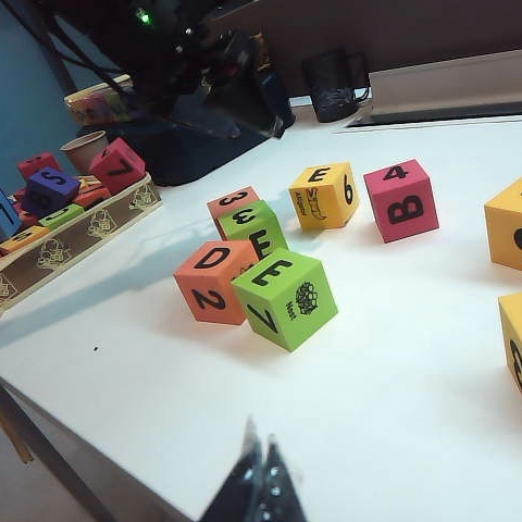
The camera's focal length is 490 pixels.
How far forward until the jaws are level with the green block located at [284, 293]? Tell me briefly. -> Something like 217 mm.
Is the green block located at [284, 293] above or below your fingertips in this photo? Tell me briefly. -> The green block located at [284, 293] appears above the fingertips in the photo.
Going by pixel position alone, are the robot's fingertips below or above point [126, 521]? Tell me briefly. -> In the picture, the robot's fingertips are above point [126, 521].
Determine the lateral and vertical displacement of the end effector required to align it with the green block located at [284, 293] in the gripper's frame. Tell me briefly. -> Go 12 mm left and 117 mm down.
